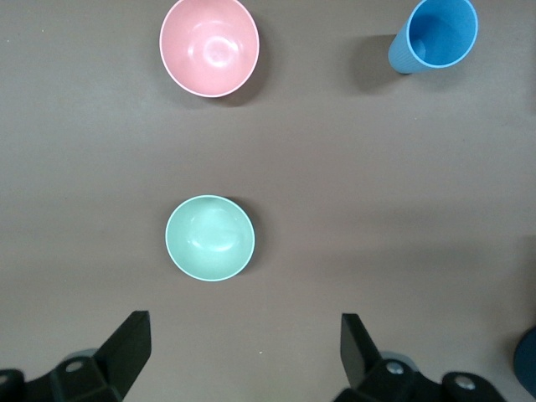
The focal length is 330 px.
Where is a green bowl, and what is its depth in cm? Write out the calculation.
Location: (209, 230)
Endpoints: (165, 238), (254, 238)
Size in pixels = 254 - 165 = 89 px
True size: about 13.7 cm
Distance = focal length * true size / size in pixels = 330 * 13.7 / 89 = 50.8 cm
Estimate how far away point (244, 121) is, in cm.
50.5
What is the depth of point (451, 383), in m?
0.095
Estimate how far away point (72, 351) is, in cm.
59.1
